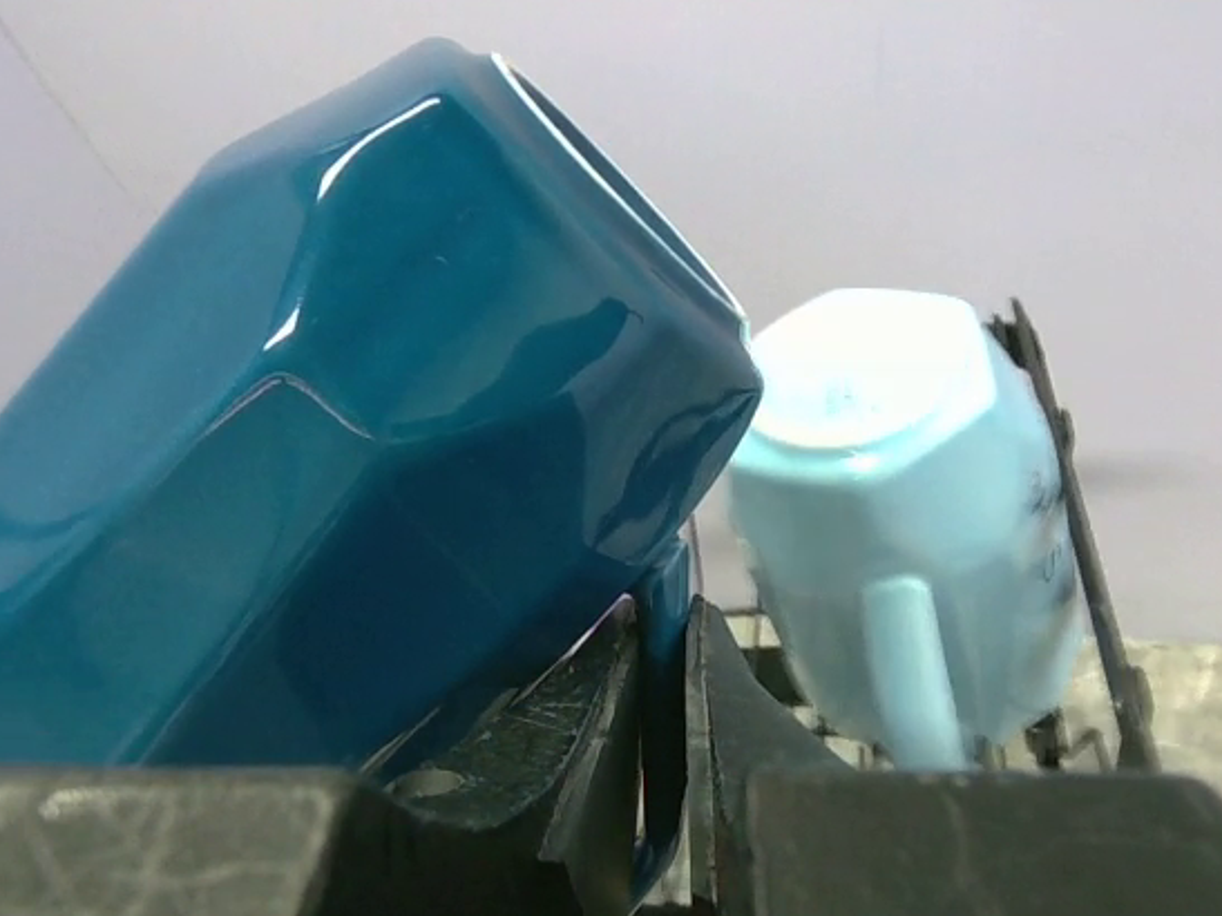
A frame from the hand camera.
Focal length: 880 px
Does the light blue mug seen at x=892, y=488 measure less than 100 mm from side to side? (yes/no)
yes

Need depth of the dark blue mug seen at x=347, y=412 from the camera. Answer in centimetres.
9.1

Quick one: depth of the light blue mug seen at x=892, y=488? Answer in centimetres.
17.1

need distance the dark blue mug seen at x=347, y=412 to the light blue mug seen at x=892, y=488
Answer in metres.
0.109

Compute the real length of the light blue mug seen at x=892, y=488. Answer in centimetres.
10.9

